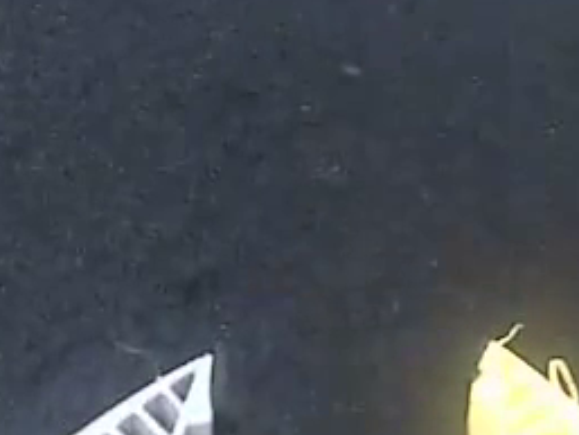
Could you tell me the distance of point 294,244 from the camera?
0.222 meters

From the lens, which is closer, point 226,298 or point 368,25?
point 226,298

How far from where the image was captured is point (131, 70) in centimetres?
23.9

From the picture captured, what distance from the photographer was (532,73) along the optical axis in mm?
264

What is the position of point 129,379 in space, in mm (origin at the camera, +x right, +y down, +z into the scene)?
(-31, 31, 198)

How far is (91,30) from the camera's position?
0.801 ft

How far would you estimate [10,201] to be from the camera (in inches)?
8.46

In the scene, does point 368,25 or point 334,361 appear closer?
point 334,361

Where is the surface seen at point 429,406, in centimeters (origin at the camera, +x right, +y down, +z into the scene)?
(2.8, 3.8, 20.6)

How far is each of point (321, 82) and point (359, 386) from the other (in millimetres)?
79

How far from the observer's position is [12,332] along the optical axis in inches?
7.85

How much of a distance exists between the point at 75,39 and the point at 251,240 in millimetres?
65

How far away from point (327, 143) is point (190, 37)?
0.043 meters

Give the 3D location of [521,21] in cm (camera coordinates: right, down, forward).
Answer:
(6.2, -5.2, 27.4)

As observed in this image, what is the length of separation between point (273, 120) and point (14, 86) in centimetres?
5.8

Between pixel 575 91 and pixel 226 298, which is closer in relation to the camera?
pixel 226 298

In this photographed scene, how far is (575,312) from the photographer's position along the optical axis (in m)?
0.226

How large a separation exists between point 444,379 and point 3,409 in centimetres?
8.7

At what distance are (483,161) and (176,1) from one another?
0.277ft

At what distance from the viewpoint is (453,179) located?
0.787 feet

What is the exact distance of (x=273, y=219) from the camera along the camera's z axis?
224mm
